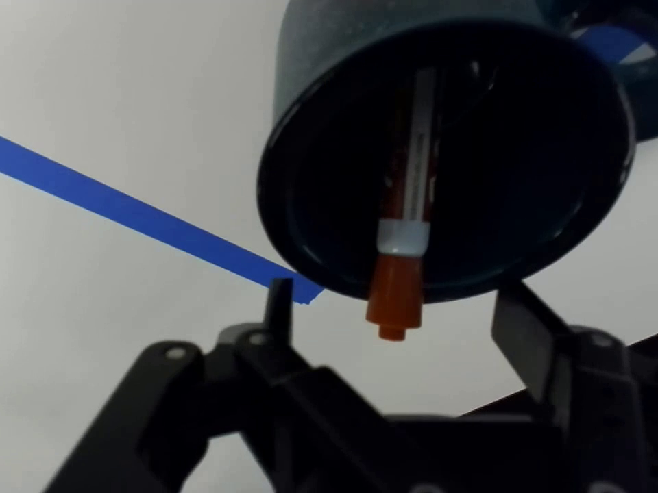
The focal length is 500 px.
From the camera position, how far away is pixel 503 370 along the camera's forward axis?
430 mm

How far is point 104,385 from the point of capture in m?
0.427

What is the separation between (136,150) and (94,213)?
0.055 meters

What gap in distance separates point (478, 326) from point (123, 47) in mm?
297

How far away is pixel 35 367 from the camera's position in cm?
39.8

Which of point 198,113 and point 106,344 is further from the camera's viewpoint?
point 106,344

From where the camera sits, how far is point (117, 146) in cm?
24.0

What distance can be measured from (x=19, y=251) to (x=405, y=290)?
0.247 meters

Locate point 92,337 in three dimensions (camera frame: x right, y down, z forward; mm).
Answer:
(-178, 69, 369)

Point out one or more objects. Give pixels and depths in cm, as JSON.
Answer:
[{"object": "red marker", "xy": [410, 198], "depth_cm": 16.2}]

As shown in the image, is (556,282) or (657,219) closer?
(657,219)

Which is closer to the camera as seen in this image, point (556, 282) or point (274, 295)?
point (274, 295)

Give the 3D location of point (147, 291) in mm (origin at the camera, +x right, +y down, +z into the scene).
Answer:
(-122, 30, 329)

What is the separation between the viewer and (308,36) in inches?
5.84

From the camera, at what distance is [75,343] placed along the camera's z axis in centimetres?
37.4

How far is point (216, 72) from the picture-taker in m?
0.214

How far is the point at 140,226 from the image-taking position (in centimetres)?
28.3

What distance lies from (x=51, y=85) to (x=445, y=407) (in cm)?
41.8
